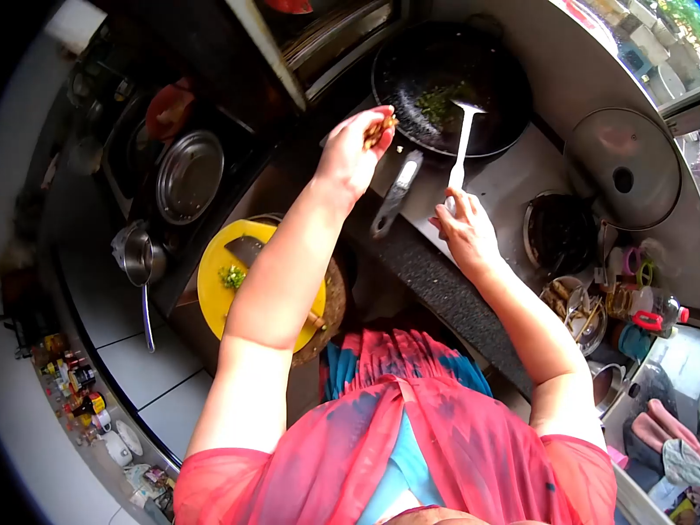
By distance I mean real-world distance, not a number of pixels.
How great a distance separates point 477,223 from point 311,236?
9.04 inches

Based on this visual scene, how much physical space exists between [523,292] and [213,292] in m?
0.692

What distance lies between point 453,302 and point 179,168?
746 millimetres

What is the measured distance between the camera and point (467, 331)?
0.568m

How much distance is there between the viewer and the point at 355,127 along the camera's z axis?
267 mm

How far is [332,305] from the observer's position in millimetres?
630

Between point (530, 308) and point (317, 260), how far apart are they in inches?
11.08

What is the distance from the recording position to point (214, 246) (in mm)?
640

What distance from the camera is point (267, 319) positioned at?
28.4 cm

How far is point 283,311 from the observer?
0.289 m

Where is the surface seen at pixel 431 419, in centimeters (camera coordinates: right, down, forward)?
(7.9, 15.9, 23.0)

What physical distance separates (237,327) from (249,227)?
405 millimetres

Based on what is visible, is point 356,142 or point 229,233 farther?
point 229,233

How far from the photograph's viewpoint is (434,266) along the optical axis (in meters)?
0.571

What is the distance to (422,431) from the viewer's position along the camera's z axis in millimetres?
219

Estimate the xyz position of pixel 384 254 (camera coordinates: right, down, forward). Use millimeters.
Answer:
(76, -17, 594)

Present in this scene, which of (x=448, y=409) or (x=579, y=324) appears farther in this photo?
(x=579, y=324)

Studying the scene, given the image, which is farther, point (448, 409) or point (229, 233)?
point (229, 233)

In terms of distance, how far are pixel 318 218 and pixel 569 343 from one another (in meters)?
0.366

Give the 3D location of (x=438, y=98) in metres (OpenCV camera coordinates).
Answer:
(0.184, -0.362, 0.487)

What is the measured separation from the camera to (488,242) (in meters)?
0.348
